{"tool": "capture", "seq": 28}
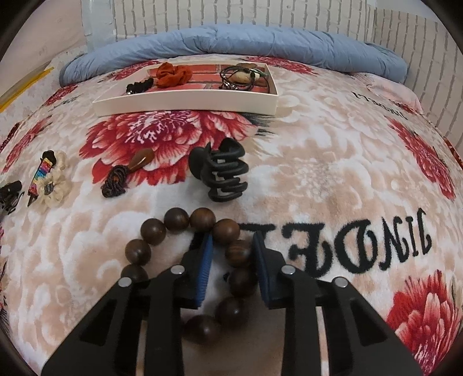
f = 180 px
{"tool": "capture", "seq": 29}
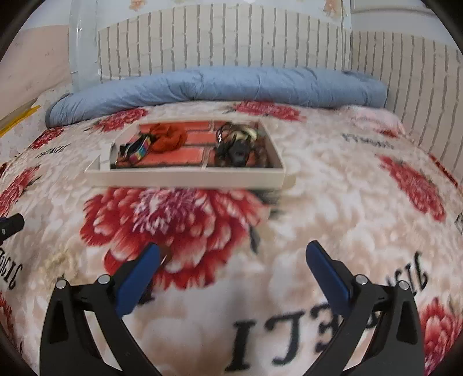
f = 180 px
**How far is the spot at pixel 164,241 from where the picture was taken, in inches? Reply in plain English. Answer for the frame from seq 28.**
Looking through the camera, the spot at pixel 164,241 is about 5 inches away.

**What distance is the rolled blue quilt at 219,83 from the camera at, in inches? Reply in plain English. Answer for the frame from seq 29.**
The camera sees the rolled blue quilt at 219,83 at a depth of 26 inches.

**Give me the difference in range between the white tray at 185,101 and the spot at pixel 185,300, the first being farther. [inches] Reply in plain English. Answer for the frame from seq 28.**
The additional distance from the camera to the white tray at 185,101, beyond the spot at pixel 185,300, is 7 inches.

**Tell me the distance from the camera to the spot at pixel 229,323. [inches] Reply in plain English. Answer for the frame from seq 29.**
Measured from the camera, the spot at pixel 229,323 is 5 inches away.

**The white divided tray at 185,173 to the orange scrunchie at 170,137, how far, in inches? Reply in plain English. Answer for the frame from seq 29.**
In the real scene, the white divided tray at 185,173 and the orange scrunchie at 170,137 are separated by 6 inches, point to point.

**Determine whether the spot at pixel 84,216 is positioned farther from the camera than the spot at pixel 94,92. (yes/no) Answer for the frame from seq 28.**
No.

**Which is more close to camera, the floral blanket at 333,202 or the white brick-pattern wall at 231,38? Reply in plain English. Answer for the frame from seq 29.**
Comparing the floral blanket at 333,202 with the white brick-pattern wall at 231,38, the nearer to the camera is the floral blanket.

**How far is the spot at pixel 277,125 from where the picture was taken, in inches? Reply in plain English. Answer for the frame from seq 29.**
The estimated depth of the spot at pixel 277,125 from the camera is 17 inches.

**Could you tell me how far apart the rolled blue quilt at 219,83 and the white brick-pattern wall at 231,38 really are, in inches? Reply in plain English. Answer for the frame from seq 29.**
The distance from the rolled blue quilt at 219,83 to the white brick-pattern wall at 231,38 is 21 inches.

